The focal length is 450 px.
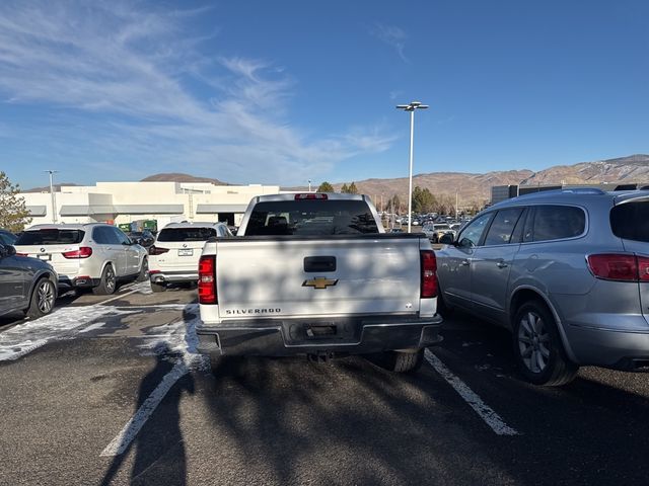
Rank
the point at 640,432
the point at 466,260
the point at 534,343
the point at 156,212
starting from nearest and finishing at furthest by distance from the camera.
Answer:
1. the point at 640,432
2. the point at 534,343
3. the point at 466,260
4. the point at 156,212

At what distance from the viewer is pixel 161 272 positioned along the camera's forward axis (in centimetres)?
995

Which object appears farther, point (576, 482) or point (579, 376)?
point (579, 376)

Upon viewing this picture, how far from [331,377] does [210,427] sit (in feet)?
4.72

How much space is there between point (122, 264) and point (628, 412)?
1046cm

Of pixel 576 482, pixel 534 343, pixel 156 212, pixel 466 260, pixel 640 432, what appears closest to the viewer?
pixel 576 482

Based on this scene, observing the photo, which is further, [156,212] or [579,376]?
[156,212]

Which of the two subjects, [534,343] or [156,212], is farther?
[156,212]

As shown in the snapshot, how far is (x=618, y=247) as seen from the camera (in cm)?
352

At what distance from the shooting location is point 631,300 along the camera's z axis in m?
3.41

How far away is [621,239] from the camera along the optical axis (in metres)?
3.56

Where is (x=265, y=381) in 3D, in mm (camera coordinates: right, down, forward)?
(-594, 1385, 4527)

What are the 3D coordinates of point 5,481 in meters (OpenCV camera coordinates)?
(-2.04, 1.53, 2.89)

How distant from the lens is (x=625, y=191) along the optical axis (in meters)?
4.02

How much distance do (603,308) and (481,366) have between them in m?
1.70

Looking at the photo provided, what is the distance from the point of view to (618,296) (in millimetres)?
3453

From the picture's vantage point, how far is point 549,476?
2857 millimetres

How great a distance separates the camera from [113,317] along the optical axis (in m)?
7.78

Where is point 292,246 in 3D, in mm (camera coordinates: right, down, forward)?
(-261, 29, 3697)

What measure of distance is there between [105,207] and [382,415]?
67.6 meters

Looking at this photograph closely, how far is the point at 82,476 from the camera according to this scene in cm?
294

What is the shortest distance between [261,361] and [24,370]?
8.57 feet

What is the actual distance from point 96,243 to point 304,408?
7.80m
